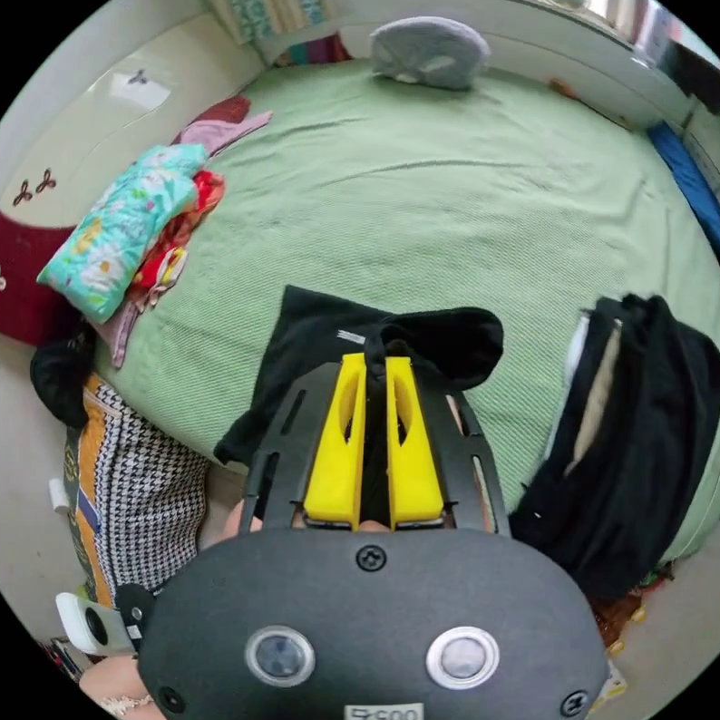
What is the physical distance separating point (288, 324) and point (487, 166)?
1.800 ft

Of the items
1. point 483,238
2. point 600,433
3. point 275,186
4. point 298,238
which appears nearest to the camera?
point 600,433

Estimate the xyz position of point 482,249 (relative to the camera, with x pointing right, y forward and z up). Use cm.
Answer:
(20.8, 37.9, 19.1)

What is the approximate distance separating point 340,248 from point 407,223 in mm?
130

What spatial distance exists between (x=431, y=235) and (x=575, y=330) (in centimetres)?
29.4

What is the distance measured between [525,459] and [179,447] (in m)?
0.799

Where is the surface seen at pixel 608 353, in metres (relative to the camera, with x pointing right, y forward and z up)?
(0.321, 0.230, 0.011)

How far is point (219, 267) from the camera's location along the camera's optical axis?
19.31 inches

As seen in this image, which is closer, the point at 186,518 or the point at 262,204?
the point at 262,204

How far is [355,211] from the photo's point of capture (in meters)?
0.443

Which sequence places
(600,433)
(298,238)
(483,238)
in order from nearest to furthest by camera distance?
(600,433) < (483,238) < (298,238)

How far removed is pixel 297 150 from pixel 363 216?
35.5 cm

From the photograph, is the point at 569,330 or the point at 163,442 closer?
the point at 569,330

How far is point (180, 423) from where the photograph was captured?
1.509ft

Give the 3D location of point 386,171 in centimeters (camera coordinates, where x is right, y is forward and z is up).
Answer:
(5.0, 45.6, 40.3)

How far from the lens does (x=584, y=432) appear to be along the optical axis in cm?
21.5

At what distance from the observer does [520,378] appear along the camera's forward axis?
32.6 centimetres

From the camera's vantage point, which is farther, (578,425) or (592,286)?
(592,286)

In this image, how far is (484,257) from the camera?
1.241ft

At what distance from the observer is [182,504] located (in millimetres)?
723

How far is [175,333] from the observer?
1.607 feet

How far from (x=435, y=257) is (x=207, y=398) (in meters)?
0.496

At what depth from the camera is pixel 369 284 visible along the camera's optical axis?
41.1cm
